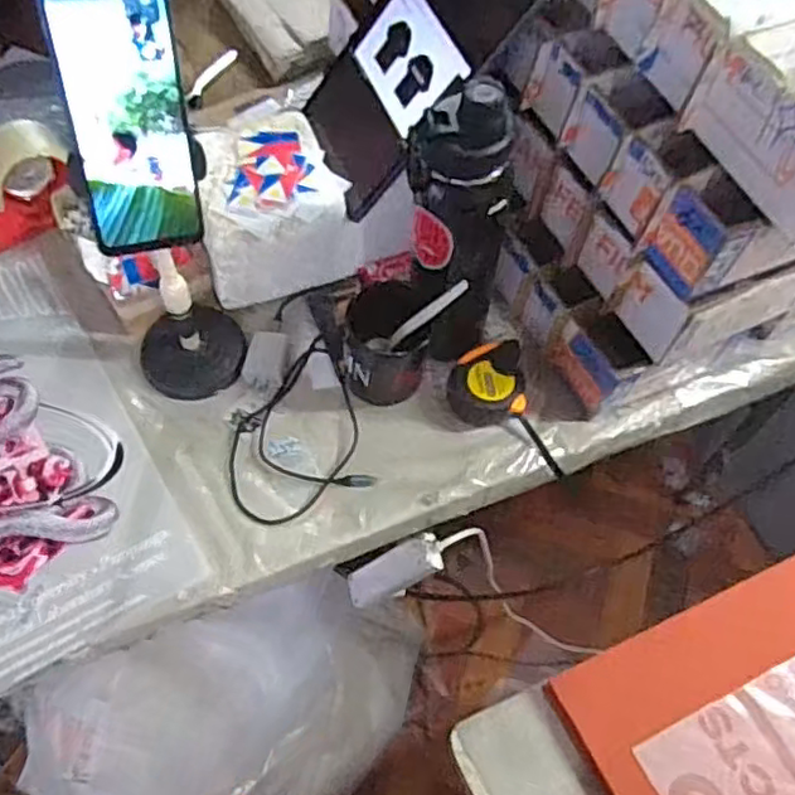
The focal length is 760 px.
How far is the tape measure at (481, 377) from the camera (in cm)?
73.9
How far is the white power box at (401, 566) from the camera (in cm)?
82.1
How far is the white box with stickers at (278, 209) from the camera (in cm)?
80.3
